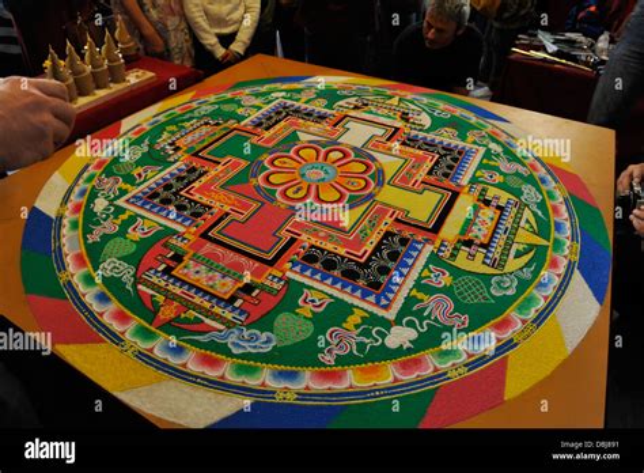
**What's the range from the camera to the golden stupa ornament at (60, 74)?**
About 2.01 meters.

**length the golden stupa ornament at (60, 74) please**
About 0.15 meters.

